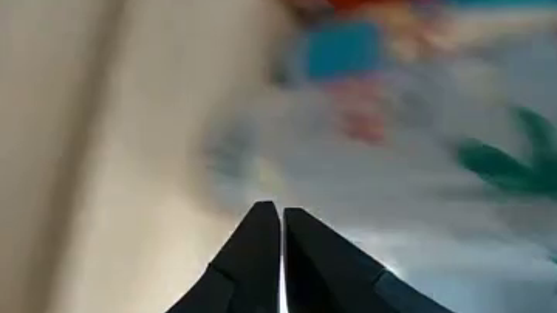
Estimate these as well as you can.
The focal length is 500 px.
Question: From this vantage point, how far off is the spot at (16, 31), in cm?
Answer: 19.7 cm

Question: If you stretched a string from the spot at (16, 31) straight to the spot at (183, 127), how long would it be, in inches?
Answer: 3.1 in

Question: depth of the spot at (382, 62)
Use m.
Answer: 0.187 m

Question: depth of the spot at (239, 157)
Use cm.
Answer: 20.8 cm

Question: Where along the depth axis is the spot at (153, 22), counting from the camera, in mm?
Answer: 194 mm

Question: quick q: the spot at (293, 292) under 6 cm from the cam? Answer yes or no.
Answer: No

